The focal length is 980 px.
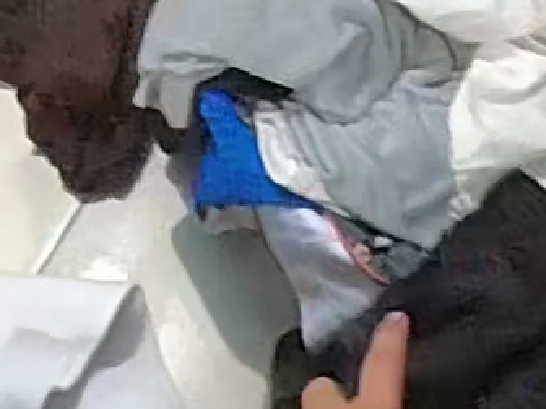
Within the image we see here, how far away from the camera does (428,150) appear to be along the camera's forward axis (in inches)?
30.10

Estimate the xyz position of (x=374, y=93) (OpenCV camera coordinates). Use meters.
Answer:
(0.082, -0.090, 0.787)

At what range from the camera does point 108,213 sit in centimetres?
109.0

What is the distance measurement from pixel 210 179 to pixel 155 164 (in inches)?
12.96

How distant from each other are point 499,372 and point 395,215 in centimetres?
27.3

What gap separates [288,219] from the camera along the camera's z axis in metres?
0.72

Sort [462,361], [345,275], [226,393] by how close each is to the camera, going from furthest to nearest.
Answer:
[226,393] → [345,275] → [462,361]

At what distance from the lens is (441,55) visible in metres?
0.82

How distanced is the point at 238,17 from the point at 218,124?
0.09m

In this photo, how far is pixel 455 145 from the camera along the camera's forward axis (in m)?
0.75

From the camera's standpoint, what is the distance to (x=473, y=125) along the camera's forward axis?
75.6 cm

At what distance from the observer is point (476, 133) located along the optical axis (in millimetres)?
753

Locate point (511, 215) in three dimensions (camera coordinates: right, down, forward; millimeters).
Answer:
(124, 5, 506)

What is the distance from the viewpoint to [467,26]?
748mm

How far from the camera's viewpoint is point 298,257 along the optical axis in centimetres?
73.7

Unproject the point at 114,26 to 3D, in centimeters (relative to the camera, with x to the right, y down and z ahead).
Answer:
(-17.5, -19.7, 108.1)

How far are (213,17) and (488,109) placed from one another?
0.23 m

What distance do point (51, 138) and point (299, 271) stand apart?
1.519 feet

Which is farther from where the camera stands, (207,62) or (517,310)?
(207,62)

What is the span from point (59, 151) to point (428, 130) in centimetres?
48.5

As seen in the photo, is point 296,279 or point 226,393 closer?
point 296,279

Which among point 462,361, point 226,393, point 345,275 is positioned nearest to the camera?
point 462,361

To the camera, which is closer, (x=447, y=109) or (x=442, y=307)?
(x=442, y=307)
